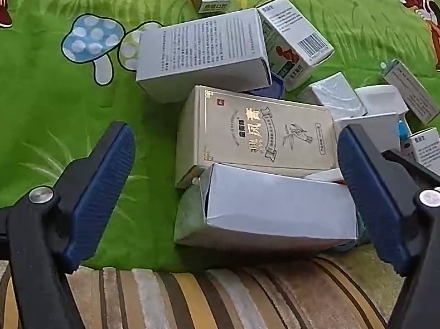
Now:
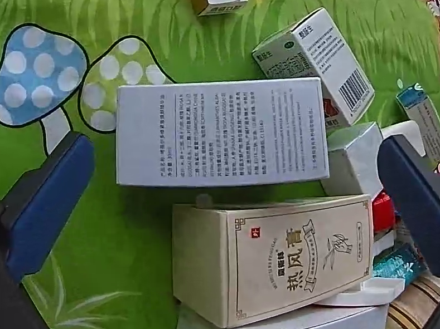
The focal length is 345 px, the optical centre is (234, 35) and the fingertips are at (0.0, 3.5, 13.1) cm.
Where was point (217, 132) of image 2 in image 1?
[194, 43]
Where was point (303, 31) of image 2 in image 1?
[265, 8]
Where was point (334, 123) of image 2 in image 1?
[299, 67]
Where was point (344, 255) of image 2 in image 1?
[304, 143]
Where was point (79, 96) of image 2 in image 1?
[118, 49]
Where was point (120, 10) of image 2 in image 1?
[145, 8]
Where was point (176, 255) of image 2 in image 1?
[178, 147]
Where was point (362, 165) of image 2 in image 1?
[327, 100]
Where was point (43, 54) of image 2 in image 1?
[96, 29]
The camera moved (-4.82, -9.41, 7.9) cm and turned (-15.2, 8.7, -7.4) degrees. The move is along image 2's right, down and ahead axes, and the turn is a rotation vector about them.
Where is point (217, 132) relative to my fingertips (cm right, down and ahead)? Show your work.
In image 1: (194, 43)
Lens distortion: small
Corrected for the turn = (194, 43) rotated by (15.2, -8.7, 7.4) degrees = (143, -61)
Disparity in y = -61 - 132 = -193 px
Pixels from centre = -61 - 35 = -96 px
Depth = (focal length * move down - pixels from centre * move ahead) / disparity = (345 * (-9.41) - (-96) * 7.9) / (-193) = (-3246.45 - (-758.4)) / (-193) = -2488.05 / (-193) = 12.9 cm
Right of the camera = (x - centre x) * depth / focal length = (217 - 234) * 12.9 / 345 = -0.6 cm
Down from the camera = (y - centre y) * depth / focal length = (132 - 35) * 12.9 / 345 = 3.6 cm
Offset = (right, down, depth) - fingertips = (-0.6, 3.6, 12.9) - (0.0, 3.5, 13.1) = (-0.6, 0.1, -0.2) cm
Between the fingers? yes
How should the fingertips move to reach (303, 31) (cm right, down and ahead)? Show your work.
In image 1: (265, 8)
Lens distortion: small
Corrected for the turn = (265, 8) rotated by (15.2, -8.7, 7.4) degrees = (222, -87)
Disparity in y = -87 - 31 = -118 px
Pixels from centre = -87 - 35 = -122 px
Depth = (focal length * move down - pixels from centre * move ahead) / disparity = (345 * (-9.41) - (-122) * 7.9) / (-118) = (-3246.45 - (-963.8)) / (-118) = -2282.65 / (-118) = 19.3 cm
Right of the camera = (x - centre x) * depth / focal length = (303 - 234) * 19.3 / 345 = 3.9 cm
Down from the camera = (y - centre y) * depth / focal length = (31 - 35) * 19.3 / 345 = -0.2 cm
Offset = (right, down, depth) - fingertips = (3.9, -0.2, 19.3) - (0.0, 3.5, 13.1) = (3.9, -3.7, 6.2) cm
Between the fingers? no
